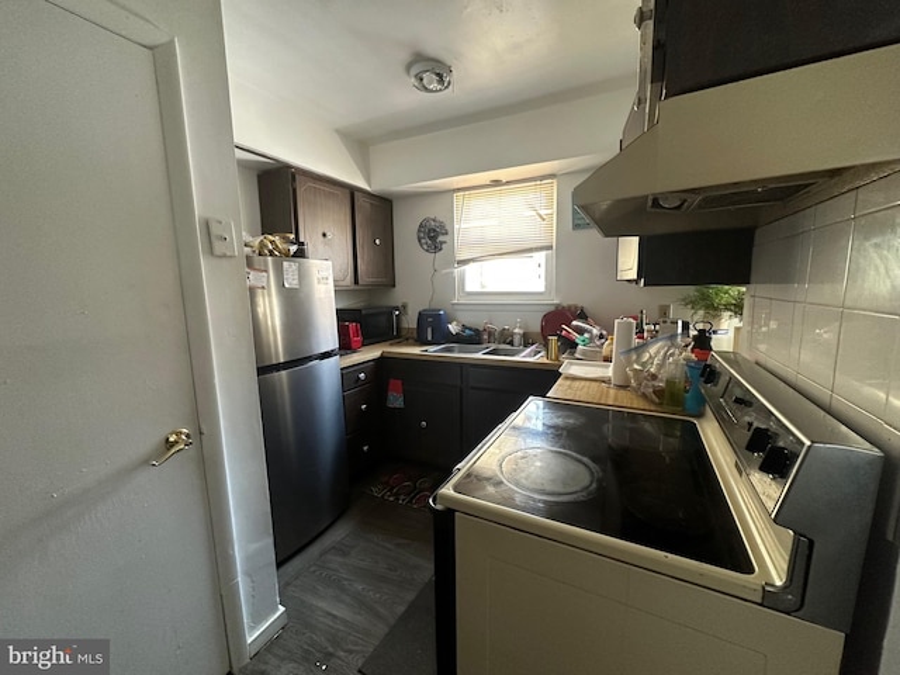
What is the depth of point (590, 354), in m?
2.01
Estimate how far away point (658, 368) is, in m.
1.33
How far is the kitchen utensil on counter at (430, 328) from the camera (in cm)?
285.5
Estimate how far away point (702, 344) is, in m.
1.18
